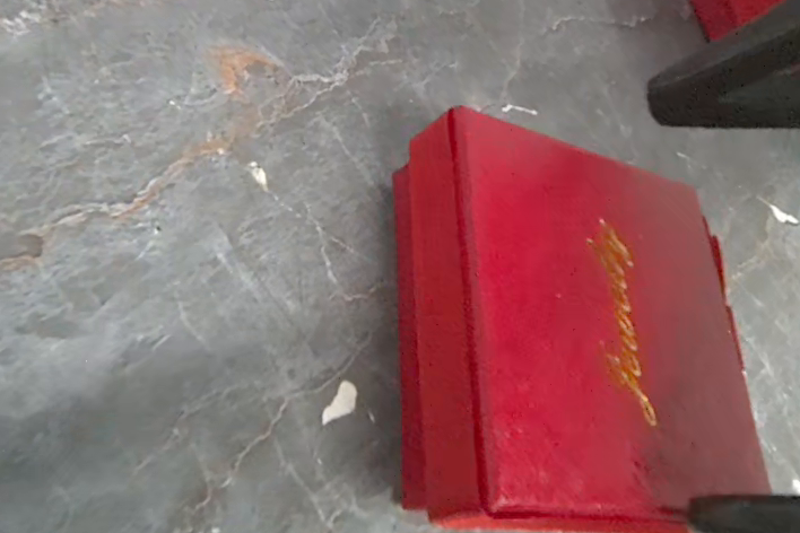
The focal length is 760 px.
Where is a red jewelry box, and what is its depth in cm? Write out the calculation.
Location: (579, 416)
Opposite edges: (576, 148), (586, 530)
Apparent size = √((586 − 576)² + (530 − 148)²) = 382 px
Physical size ≈ 8.3 cm
Depth = focal length × physical size / apparent size = 760 × 8.3 / 382 = 16.5 cm
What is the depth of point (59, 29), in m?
0.176
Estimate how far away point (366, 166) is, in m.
0.205
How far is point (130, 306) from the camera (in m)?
0.158
